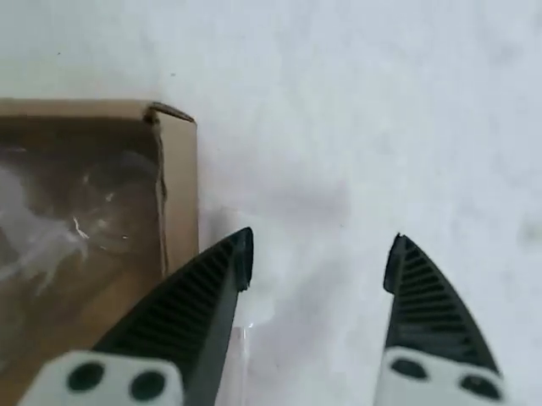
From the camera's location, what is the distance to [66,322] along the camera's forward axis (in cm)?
15.8

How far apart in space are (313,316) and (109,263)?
0.284ft

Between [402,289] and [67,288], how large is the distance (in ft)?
0.43

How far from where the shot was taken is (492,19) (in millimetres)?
144

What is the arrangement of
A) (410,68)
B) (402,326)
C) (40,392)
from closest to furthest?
1. (40,392)
2. (402,326)
3. (410,68)

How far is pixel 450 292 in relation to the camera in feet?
0.34

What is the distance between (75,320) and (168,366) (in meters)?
0.10

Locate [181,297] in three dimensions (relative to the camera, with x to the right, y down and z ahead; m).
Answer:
(-0.026, 0.025, 0.103)

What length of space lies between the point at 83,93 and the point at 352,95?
0.10 meters

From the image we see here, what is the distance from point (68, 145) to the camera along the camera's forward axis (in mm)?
147

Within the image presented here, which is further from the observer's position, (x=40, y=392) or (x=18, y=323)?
(x=18, y=323)

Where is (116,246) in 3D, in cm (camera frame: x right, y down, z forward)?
(-6.5, 1.7, 15.4)

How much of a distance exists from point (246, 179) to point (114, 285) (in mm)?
69

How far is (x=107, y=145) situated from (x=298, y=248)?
85 millimetres

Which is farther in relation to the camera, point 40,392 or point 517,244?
point 517,244

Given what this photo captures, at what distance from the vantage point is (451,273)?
0.514ft

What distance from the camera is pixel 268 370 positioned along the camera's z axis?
163mm

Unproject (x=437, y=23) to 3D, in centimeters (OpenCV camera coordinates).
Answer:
(6.0, -6.8, 14.4)

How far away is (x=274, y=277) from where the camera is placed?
0.16m

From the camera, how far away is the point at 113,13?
0.15m

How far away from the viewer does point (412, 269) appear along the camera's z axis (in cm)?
11.5

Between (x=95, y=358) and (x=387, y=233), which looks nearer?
(x=95, y=358)

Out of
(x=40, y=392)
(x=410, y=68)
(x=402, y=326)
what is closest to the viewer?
(x=40, y=392)
